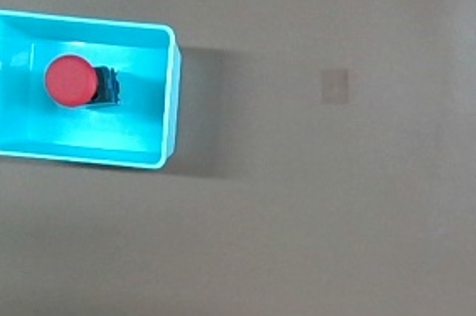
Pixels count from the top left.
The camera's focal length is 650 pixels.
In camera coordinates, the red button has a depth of 0.481 metres.
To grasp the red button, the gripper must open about 0.037 metres.
